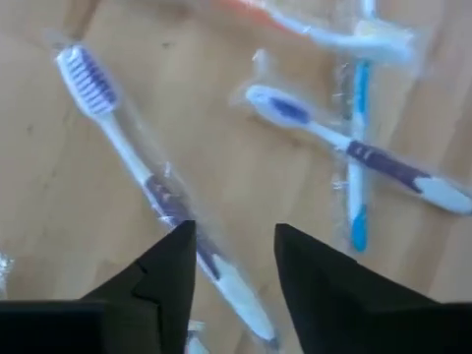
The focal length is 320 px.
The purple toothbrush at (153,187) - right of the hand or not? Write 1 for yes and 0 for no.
0
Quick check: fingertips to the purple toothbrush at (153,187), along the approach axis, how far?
46 millimetres
